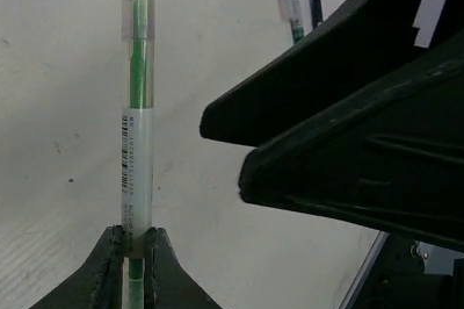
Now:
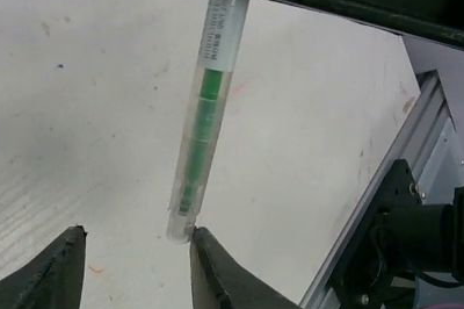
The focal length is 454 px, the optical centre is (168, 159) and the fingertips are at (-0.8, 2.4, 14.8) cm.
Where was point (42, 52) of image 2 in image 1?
[54, 170]
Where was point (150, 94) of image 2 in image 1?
[154, 194]
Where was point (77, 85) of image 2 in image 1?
[85, 195]
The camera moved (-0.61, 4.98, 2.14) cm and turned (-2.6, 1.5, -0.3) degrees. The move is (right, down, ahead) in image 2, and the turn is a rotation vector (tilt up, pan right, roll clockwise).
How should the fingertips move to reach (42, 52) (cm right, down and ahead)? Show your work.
Match in image 1: (54, 170)
Lens distortion: small
Corrected for the turn = (54, 170) rotated by (2.6, -1.5, 0.3) degrees = (41, 149)
Parallax in y = 149 - 52 = 97 px
Pixels from centre = 149 - 159 = -10 px
Depth = (focal length * move down - pixels from centre * move ahead) / parallax = (454 * 4.98 - (-10) * 2.14) / 97 = (2260.92 - (-21.4)) / 97 = 2282.32 / 97 = 23.5 cm
Right of the camera = (x - centre x) * depth / focal length = (42 - 168) * 23.5 / 454 = -6.5 cm
Down from the camera = (y - centre y) * depth / focal length = (52 - 159) * 23.5 / 454 = -5.5 cm
From the fingertips = (right, down, depth) - fingertips = (-6.5, -5.5, 23.5) - (-0.8, 2.4, 14.8) = (-5.7, -7.9, 8.7) cm
Between the fingers? no
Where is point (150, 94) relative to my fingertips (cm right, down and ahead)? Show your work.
Match in image 1: (154, 194)
Lens distortion: small
Corrected for the turn = (154, 194) rotated by (2.6, -1.5, 0.3) degrees = (142, 173)
Parallax in y = 173 - 94 = 79 px
Pixels from centre = 173 - 159 = 14 px
Depth = (focal length * move down - pixels from centre * move ahead) / parallax = (454 * 4.98 - 14 * 2.14) / 79 = (2260.92 - 29.96) / 79 = 2230.96 / 79 = 28.2 cm
Right of the camera = (x - centre x) * depth / focal length = (150 - 168) * 28.2 / 454 = -1.1 cm
Down from the camera = (y - centre y) * depth / focal length = (94 - 159) * 28.2 / 454 = -4.0 cm
From the fingertips = (right, down, depth) - fingertips = (-1.1, -4.0, 28.2) - (-0.8, 2.4, 14.8) = (-0.3, -6.4, 13.4) cm
Between the fingers? no
